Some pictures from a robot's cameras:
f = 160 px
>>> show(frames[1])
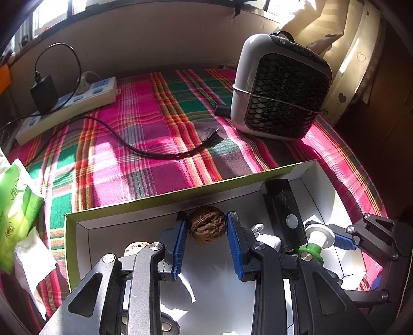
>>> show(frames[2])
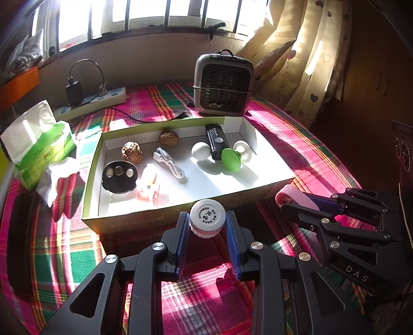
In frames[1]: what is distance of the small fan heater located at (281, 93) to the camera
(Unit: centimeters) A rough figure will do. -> Around 14 cm
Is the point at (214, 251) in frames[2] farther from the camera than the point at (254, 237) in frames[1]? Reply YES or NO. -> YES
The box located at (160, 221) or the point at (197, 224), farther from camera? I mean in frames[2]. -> The box located at (160, 221)
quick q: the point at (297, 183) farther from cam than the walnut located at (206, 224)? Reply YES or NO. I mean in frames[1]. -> YES
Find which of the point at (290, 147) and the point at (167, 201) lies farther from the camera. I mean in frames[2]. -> The point at (290, 147)
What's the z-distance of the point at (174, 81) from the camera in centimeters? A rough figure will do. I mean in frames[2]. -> Around 50 cm
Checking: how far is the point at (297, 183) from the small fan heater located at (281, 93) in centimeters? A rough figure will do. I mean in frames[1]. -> Around 10 cm
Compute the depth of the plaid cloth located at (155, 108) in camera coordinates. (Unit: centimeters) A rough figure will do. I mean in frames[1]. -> Around 21 cm
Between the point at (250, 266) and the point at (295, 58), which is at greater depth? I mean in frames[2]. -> The point at (295, 58)
